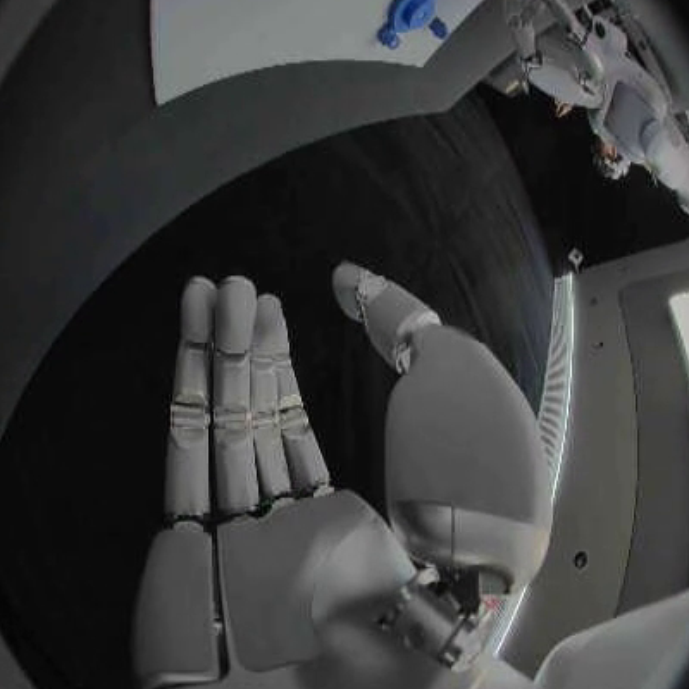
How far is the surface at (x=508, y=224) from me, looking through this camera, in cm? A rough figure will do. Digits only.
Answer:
149
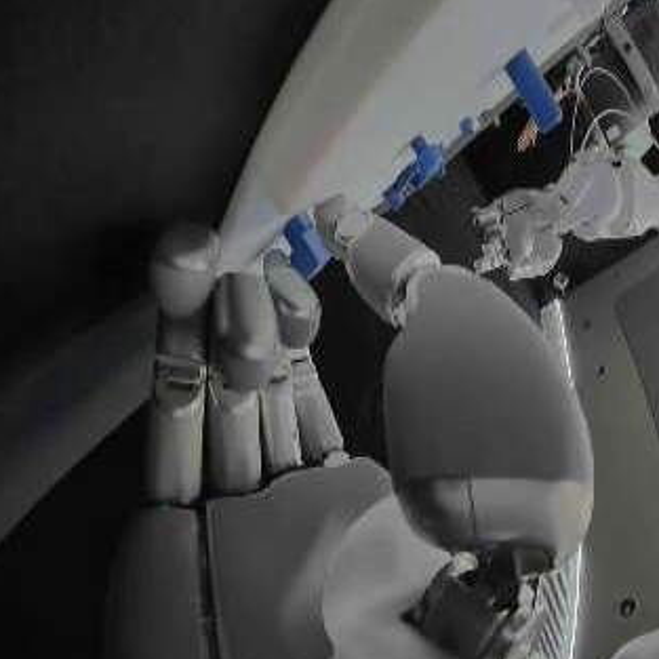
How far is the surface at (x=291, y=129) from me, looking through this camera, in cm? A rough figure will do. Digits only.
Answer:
6
